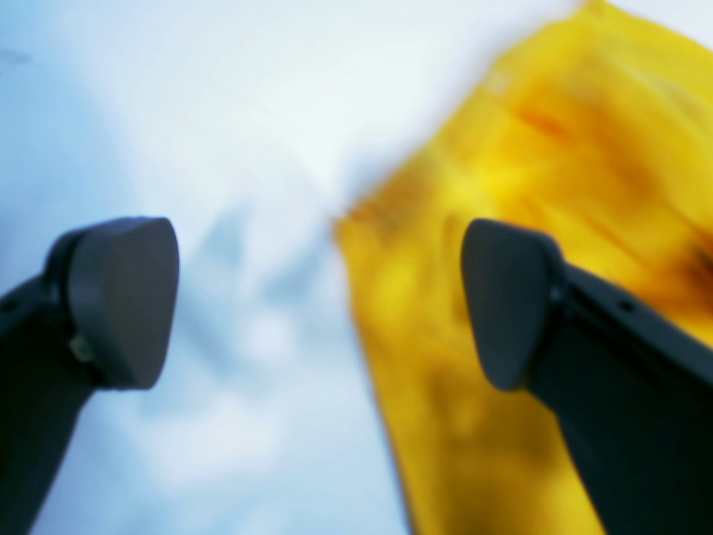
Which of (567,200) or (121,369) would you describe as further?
(567,200)

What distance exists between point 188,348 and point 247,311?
3.3 centimetres

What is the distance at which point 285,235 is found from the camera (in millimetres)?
209

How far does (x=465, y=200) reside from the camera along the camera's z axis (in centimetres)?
22.8

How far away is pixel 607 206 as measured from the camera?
25.4cm

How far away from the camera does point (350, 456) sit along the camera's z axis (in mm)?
195

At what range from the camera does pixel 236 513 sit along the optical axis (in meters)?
0.178

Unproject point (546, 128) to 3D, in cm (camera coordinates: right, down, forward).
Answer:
(11.4, -8.5, 25.9)

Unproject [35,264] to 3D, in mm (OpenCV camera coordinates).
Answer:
(-151, -2, 177)

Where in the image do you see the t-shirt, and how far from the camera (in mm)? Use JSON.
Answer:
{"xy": [582, 186], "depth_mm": 256}

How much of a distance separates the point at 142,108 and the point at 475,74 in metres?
0.195

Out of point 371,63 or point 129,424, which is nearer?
point 129,424

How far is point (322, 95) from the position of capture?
0.757ft

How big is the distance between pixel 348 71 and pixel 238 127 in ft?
0.240

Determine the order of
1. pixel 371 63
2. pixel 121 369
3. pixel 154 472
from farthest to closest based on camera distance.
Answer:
pixel 371 63
pixel 154 472
pixel 121 369

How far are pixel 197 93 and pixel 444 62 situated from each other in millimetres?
146

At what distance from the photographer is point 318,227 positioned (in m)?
0.213

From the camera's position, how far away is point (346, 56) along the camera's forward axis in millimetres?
239
